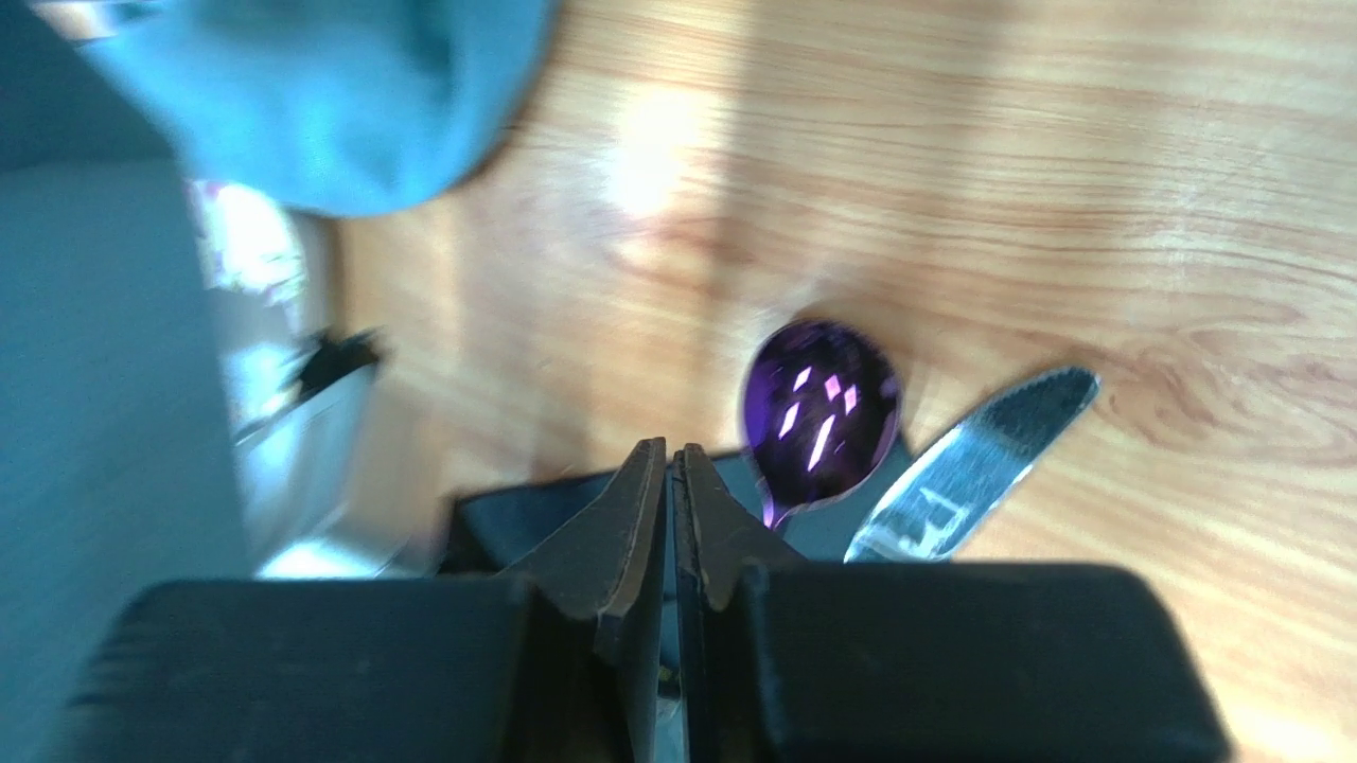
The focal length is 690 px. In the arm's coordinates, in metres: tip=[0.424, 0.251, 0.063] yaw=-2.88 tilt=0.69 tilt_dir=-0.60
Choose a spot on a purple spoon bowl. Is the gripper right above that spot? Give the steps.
Purple spoon bowl: at (821, 412)
Going straight down, the gripper lands at: (749, 386)
Gap right in the picture ≈ 0.026 m
Gap up in the picture ≈ 0.004 m
Picture right, in the arm's axes = (cos(yaw), sin(yaw)) = (cos(-2.88), sin(-2.88)) = (-0.966, -0.259)
Picture up, in the arm's axes = (-sin(yaw), cos(yaw)) = (0.259, -0.966)
Move = gap right × picture right + gap up × picture up = 0.026 × (-0.966, -0.259) + 0.004 × (0.259, -0.966) = (-0.024, -0.011) m
Target = tip + move = (0.424, 0.251) + (-0.024, -0.011) = (0.400, 0.240) m
Distance to move = √((-0.024)² + (-0.011)²) = 0.026 m
Lined up (within 0.02 m)? 0.026 ≥ 0.02, so no
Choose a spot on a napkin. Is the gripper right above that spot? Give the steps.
Napkin: at (375, 106)
Going straight down, the gripper lands at: (749, 386)
Gap right in the picture ≈ -0.103 m
Gap up in the picture ≈ 0.073 m
Picture right, in the arm's axes = (cos(yaw), sin(yaw)) = (cos(-2.88), sin(-2.88)) = (-0.966, -0.259)
Picture up, in the arm's axes = (-sin(yaw), cos(yaw)) = (0.259, -0.966)
Move = gap right × picture right + gap up × picture up = -0.103 × (-0.966, -0.259) + 0.073 × (0.259, -0.966) = (0.118, -0.044) m
Target = tip + move = (0.424, 0.251) + (0.118, -0.044) = (0.542, 0.207) m
Distance to move = √(0.118² + (-0.044)²) = 0.126 m
Lined up (within 0.02 m)? 0.126 ≥ 0.02, so no
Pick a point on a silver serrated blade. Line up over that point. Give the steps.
Silver serrated blade: at (975, 465)
Going straight down, the gripper lands at: (749, 386)
Gap right in the picture ≈ 0.059 m
Gap up in the picture ≈ -0.008 m
Picture right, in the arm's axes = (cos(yaw), sin(yaw)) = (cos(-2.88), sin(-2.88)) = (-0.966, -0.259)
Picture up, in the arm's axes = (-sin(yaw), cos(yaw)) = (0.259, -0.966)
Move = gap right × picture right + gap up × picture up = 0.059 × (-0.966, -0.259) + (-0.008) × (0.259, -0.966) = (-0.059, -0.008) m
Target = tip + move = (0.424, 0.251) + (-0.059, -0.008) = (0.365, 0.243) m
Distance to move = √((-0.059)² + (-0.008)²) = 0.060 m
Lined up already (within 0.02 m)? 0.060 ≥ 0.02, so no
